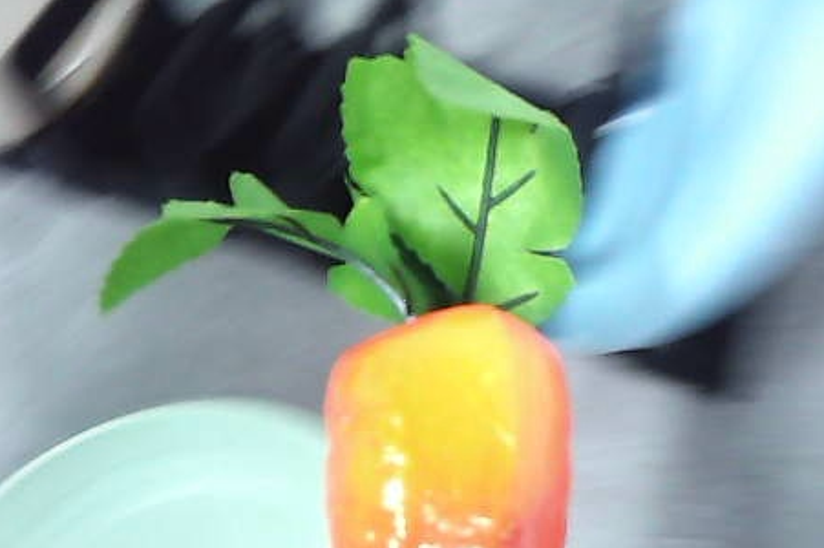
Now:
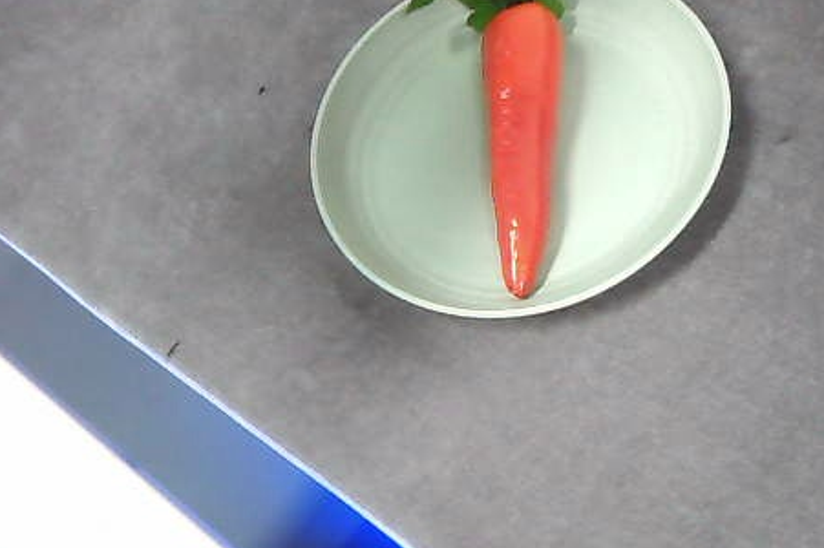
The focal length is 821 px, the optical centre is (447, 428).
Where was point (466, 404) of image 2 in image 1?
out of view
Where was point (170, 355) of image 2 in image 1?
out of view
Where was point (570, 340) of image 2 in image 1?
out of view
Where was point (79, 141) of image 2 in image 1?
out of view
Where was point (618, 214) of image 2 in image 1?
out of view
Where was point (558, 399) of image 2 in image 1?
out of view
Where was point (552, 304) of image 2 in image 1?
out of view
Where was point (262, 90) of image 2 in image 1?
out of view
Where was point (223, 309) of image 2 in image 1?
out of view
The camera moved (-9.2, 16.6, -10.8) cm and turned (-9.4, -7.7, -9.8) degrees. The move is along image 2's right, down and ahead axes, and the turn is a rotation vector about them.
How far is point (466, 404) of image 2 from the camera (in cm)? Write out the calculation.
In image 1: out of view, so can't triangulate
Depth by eye ≈ 38.0 cm
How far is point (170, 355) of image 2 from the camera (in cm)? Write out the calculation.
In image 1: out of view, so can't triangulate
Depth by eye ≈ 41.9 cm
